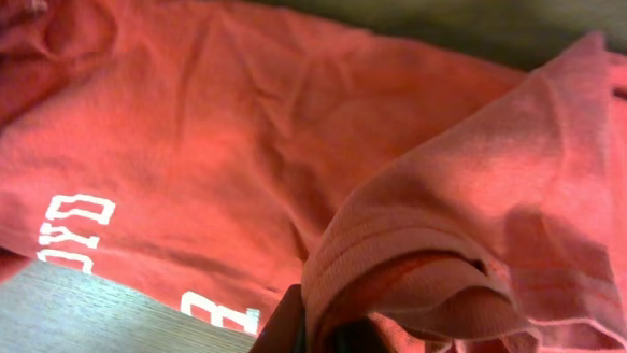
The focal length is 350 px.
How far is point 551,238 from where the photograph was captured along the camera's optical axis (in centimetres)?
14.1

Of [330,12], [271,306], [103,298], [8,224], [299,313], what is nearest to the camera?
[299,313]

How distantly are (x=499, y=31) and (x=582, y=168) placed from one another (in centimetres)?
6.5

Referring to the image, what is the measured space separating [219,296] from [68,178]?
10.9 cm

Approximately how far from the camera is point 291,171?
6.81 inches

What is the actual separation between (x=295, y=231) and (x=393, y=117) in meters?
0.074

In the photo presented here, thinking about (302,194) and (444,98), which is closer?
(444,98)

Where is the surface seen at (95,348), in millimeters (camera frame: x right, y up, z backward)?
(-158, -125, -254)

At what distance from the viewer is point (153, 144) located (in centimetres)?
18.5

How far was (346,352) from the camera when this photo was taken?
60mm

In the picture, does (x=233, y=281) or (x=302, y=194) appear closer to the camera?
(x=302, y=194)

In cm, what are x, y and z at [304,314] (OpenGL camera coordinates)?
(-0.2, -3.0, -7.6)

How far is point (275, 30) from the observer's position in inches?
6.16

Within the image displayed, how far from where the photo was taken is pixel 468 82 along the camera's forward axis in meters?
0.148

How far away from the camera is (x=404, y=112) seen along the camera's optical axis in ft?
0.510

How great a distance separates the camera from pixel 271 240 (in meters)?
0.182

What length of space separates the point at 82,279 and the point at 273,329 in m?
0.237

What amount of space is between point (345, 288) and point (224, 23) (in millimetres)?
133

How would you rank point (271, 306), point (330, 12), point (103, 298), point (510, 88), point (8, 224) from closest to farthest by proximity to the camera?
point (510, 88) < point (330, 12) < point (271, 306) < point (8, 224) < point (103, 298)

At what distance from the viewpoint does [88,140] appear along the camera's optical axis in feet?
0.620

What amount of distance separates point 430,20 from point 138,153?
16.1cm

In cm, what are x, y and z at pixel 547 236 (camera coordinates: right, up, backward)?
(9.7, -2.5, -14.2)

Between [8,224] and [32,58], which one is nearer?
[32,58]
